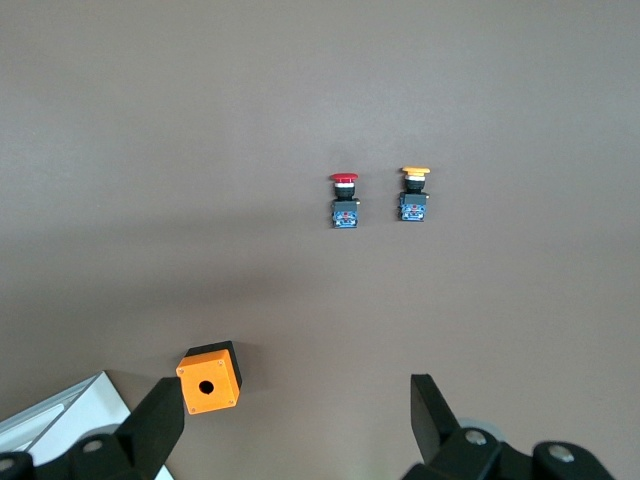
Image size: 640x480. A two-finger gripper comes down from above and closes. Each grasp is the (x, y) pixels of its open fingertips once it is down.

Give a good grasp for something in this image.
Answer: [[326, 200], [364, 199]]

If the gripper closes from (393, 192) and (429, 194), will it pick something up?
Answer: Yes

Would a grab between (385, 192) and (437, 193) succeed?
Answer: Yes

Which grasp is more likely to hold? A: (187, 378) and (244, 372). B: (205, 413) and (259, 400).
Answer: A

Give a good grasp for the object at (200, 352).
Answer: [[186, 376], [242, 367]]

